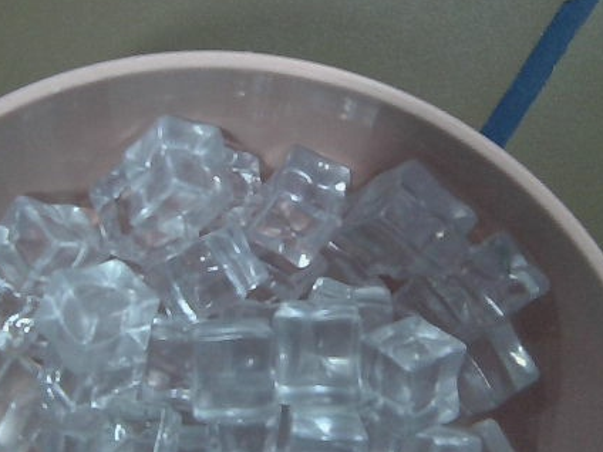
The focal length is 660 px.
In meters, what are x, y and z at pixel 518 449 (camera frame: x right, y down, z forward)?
(0.063, 0.065, 0.194)

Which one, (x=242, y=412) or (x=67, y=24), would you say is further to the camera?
(x=67, y=24)

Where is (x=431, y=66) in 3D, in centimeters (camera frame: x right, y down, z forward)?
(4.6, -5.6, 23.2)

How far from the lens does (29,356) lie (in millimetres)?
186

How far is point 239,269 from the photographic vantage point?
183mm

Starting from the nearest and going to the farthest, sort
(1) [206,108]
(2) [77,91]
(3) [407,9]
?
(2) [77,91] → (1) [206,108] → (3) [407,9]

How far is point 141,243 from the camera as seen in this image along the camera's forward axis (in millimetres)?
180

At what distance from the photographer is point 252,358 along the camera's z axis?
17.4cm

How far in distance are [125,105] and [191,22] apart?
0.090 meters

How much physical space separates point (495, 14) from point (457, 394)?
0.132 metres

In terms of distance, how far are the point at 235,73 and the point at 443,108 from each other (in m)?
0.115

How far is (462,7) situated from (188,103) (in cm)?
12.0

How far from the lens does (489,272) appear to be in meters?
0.167

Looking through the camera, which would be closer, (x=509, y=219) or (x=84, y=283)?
(x=509, y=219)

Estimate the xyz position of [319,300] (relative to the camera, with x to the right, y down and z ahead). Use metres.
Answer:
(0.005, 0.021, 0.185)

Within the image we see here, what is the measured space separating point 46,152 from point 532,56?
166 millimetres

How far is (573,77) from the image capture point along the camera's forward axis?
232 millimetres

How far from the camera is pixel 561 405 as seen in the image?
0.179 m

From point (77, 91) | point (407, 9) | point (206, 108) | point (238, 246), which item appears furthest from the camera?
point (407, 9)

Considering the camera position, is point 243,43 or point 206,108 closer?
point 206,108

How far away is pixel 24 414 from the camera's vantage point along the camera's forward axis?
0.191m

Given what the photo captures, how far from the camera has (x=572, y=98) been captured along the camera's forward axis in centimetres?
23.3

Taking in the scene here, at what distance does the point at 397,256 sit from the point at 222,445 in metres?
0.070
